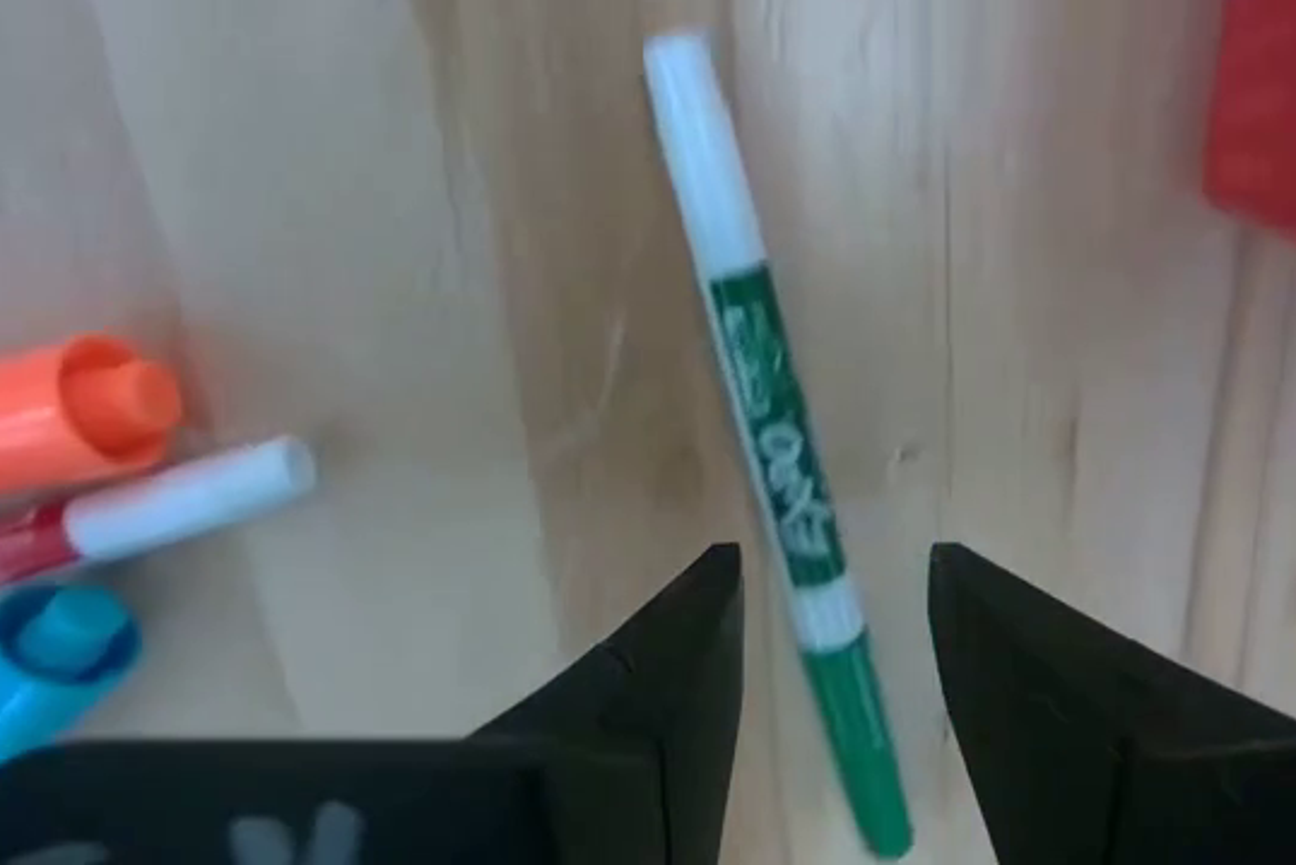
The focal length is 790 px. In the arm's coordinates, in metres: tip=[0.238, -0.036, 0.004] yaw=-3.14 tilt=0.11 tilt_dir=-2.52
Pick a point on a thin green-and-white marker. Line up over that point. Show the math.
Thin green-and-white marker: at (772, 456)
Where the gripper would land: (825, 540)
Gap right in the picture ≈ -0.009 m
Gap up in the picture ≈ 0.013 m
Picture right, in the arm's axes = (cos(yaw), sin(yaw)) = (cos(-3.14), sin(-3.14)) = (-1.000, -0.002)
Picture up, in the arm's axes = (-sin(yaw), cos(yaw)) = (0.002, -1.000)
Move = gap right · picture right + gap up · picture up = -0.009 · (-1.000, -0.002) + 0.013 · (0.002, -1.000) = (0.009, -0.013) m
Target = tip + move = (0.238, -0.036) + (0.009, -0.013) = (0.247, -0.049) m
Distance to move = √(0.009² + (-0.013)²) = 0.016 m
Lined up before the move (within 0.02 m)? 0.016 < 0.02, so yes
